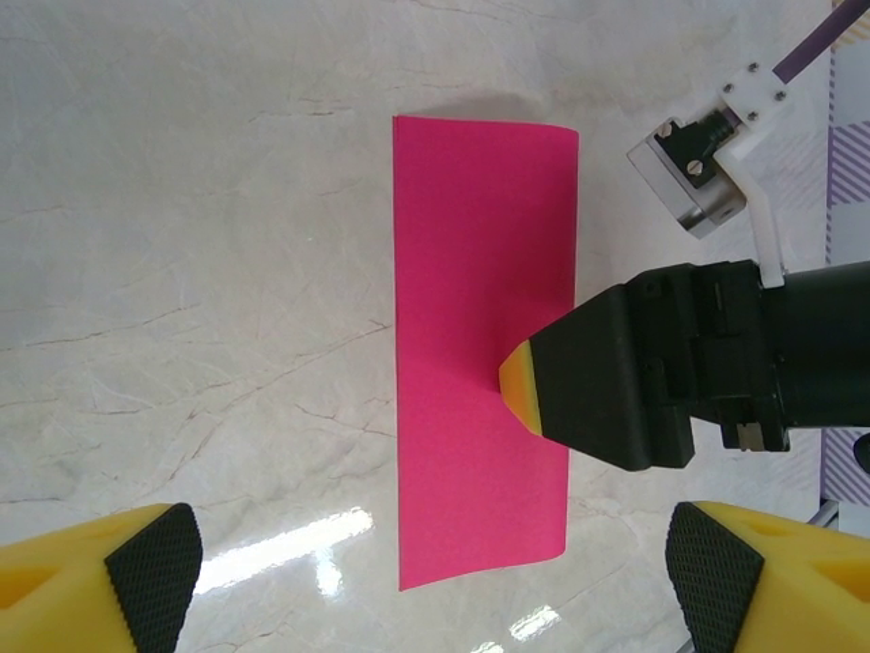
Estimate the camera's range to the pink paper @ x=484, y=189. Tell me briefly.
Looks like 23.7 centimetres.
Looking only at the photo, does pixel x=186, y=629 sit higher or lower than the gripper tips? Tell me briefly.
In the photo, pixel x=186, y=629 appears lower than the gripper tips.
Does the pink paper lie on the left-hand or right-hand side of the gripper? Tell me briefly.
Right.
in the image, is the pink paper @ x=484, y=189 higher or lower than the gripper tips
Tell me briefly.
In the image, the pink paper @ x=484, y=189 appears higher than the gripper tips.
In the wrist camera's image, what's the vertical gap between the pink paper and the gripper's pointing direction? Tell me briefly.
Nudge it 2.3 centimetres up.
